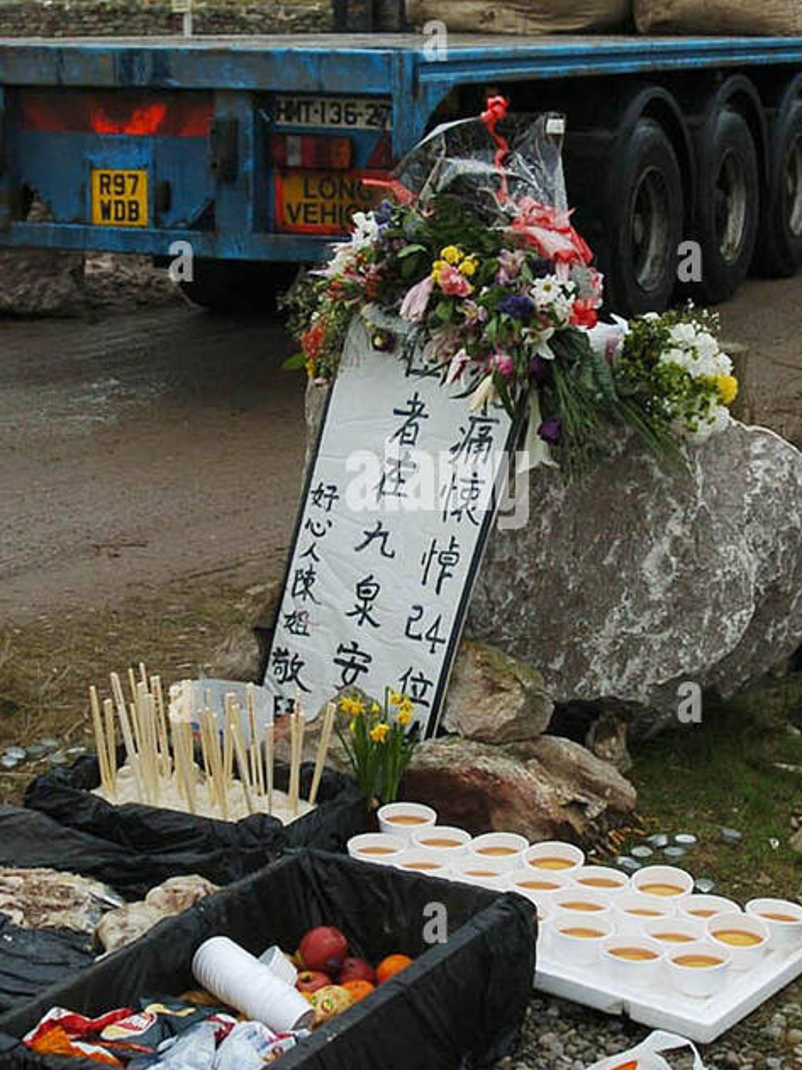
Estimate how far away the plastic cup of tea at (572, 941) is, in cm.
448.4
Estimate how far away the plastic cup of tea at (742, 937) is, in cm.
456.6
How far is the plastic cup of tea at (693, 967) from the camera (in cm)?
435.9
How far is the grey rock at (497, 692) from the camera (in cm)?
546.1
